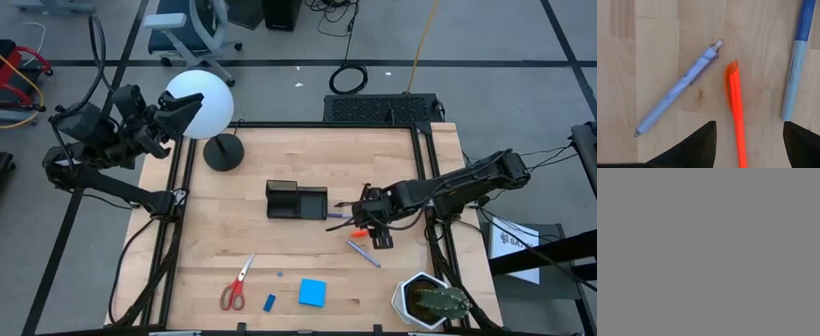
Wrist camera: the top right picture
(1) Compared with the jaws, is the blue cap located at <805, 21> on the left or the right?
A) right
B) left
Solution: A
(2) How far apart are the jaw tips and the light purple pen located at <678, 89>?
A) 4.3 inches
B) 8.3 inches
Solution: A
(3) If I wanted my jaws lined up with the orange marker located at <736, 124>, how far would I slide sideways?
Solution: 0.2 inches left.
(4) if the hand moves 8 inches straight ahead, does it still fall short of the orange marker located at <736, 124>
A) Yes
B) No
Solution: B
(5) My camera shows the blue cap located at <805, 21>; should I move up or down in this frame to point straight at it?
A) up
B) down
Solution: A
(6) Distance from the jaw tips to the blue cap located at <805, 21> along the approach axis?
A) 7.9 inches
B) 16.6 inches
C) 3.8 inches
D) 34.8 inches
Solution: C
